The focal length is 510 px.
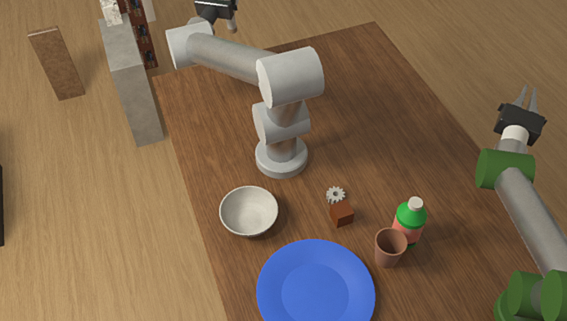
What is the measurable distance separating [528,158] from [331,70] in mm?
693

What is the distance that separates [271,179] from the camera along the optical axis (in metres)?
1.34

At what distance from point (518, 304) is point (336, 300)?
0.36m

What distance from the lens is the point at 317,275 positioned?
3.813 feet

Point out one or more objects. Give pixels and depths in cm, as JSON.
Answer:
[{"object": "cup", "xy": [389, 245], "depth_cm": 118.7}, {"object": "cube", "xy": [341, 214], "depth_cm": 121.9}, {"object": "bowl", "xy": [248, 210], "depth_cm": 127.3}]

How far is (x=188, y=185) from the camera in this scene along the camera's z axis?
4.360 feet

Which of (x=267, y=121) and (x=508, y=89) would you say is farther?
(x=508, y=89)

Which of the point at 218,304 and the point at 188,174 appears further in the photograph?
the point at 218,304

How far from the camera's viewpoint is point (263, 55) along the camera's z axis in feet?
3.64

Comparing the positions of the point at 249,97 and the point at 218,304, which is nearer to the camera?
the point at 249,97

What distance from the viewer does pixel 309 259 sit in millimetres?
1185

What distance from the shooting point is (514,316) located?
106.7 centimetres

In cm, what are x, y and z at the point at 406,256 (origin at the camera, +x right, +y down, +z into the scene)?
(28.6, 22.4, 119.6)

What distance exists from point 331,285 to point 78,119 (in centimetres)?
190.5

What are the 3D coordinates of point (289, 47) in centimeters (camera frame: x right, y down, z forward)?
(1.9, -37.2, 168.1)

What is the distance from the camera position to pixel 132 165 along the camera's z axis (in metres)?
2.38

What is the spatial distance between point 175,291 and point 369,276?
1075 mm

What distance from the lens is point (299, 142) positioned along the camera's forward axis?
4.505 ft
